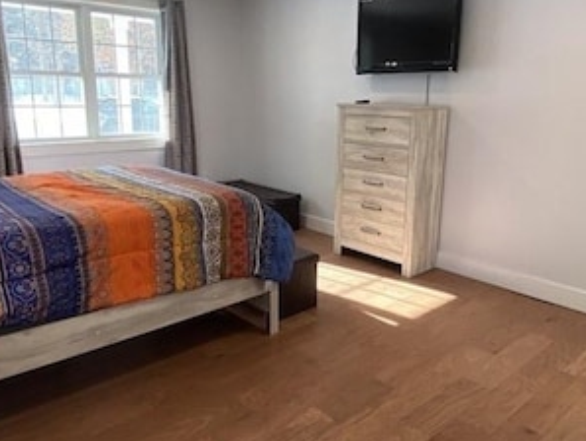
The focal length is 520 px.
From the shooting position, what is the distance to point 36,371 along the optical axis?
2.65m

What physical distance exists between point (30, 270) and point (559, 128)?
313cm

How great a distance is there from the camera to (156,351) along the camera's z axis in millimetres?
2840

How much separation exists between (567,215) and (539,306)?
0.63 metres

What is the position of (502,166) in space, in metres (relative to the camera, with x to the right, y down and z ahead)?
(1.51, -0.40, 3.61)

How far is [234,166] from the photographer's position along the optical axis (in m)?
5.95

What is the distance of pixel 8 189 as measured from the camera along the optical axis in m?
2.90

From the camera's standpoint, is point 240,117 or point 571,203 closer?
point 571,203

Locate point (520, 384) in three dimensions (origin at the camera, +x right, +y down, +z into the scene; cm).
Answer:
(111, 79, 248)

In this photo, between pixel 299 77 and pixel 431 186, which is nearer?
pixel 431 186

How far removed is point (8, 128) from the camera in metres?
4.25

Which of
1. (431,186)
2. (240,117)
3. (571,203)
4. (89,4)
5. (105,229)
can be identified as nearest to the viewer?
(105,229)

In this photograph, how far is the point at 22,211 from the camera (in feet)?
7.84

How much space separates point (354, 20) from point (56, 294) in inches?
134

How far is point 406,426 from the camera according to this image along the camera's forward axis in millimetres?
2195

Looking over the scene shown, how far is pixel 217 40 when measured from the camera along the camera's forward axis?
18.1 feet

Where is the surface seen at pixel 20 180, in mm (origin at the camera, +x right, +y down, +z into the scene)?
(-1615, -251, 3155)

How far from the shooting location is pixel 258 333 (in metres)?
3.04

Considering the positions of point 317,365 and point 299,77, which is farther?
point 299,77

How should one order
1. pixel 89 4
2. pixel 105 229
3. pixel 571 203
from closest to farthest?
pixel 105 229, pixel 571 203, pixel 89 4

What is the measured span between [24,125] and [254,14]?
8.22ft

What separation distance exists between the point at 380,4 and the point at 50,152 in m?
3.10

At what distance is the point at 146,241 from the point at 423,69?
8.15 feet
